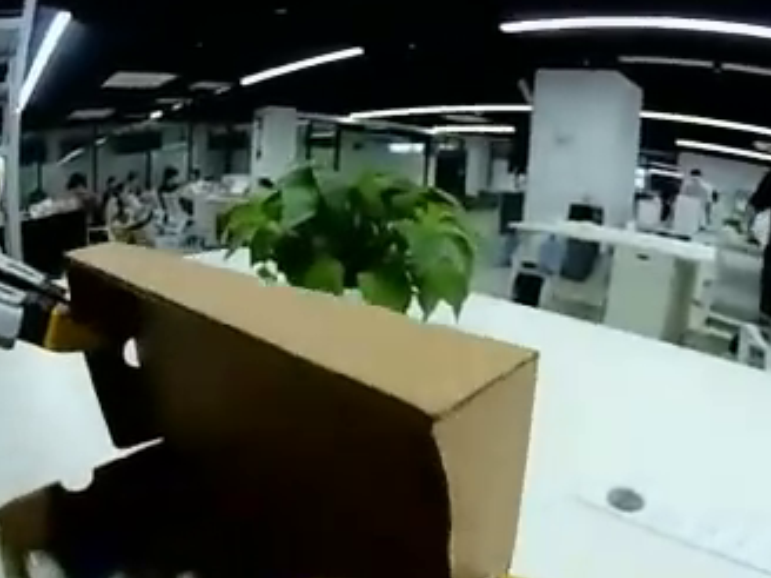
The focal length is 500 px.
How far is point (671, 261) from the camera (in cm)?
277.0
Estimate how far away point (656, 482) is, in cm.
47.5
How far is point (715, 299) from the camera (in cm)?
268.5
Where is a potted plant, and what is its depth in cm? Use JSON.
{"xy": [386, 236], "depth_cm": 63.0}
